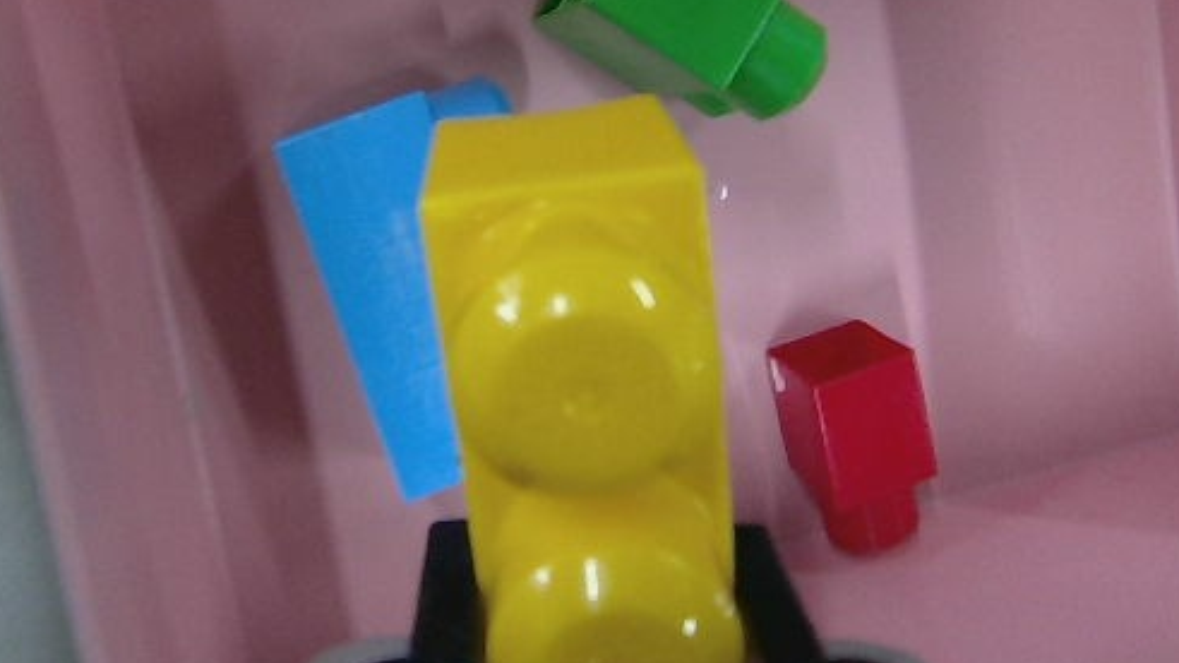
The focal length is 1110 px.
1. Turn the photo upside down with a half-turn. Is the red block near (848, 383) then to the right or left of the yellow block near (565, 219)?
left
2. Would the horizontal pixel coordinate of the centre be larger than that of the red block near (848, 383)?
no
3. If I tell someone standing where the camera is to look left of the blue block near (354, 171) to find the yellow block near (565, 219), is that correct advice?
no
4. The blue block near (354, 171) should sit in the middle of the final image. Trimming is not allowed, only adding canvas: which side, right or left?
left
